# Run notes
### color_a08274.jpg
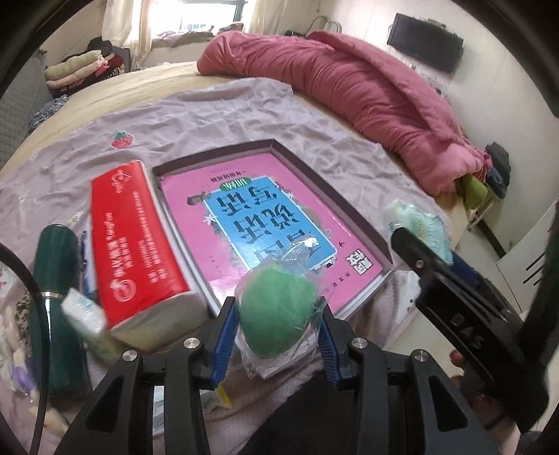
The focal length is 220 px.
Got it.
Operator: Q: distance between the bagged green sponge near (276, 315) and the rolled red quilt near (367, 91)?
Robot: 0.694 meters.
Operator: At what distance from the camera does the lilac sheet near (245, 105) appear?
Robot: 0.517 meters.
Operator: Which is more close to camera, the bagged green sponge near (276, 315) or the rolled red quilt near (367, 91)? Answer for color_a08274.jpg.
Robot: The bagged green sponge.
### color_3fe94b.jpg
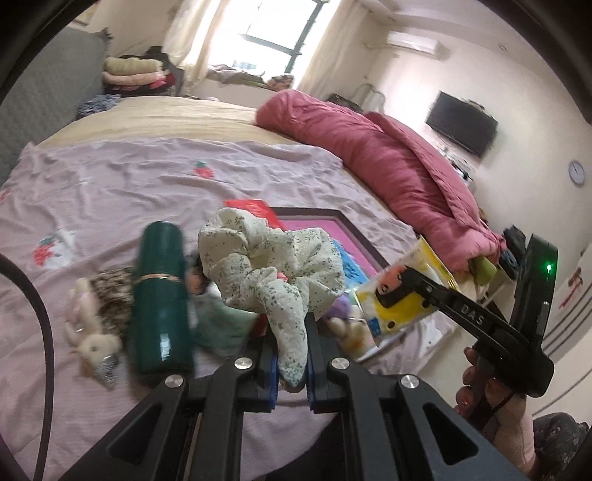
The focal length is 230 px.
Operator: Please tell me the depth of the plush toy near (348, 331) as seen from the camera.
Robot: 0.269 meters.
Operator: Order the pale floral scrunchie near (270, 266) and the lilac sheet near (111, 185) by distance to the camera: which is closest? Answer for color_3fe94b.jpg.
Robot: The pale floral scrunchie.
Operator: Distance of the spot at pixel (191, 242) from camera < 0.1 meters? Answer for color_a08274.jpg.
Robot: No.
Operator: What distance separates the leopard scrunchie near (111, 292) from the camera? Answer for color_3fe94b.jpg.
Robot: 0.169 meters.
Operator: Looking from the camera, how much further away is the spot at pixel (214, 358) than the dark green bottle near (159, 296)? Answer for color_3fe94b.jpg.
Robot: 0.035 meters.
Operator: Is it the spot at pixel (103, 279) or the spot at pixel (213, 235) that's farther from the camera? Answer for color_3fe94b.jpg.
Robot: The spot at pixel (103, 279).
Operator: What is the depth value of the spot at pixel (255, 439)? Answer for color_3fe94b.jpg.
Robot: 0.179 meters.
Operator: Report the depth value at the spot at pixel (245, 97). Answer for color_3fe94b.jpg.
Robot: 2.368 meters.
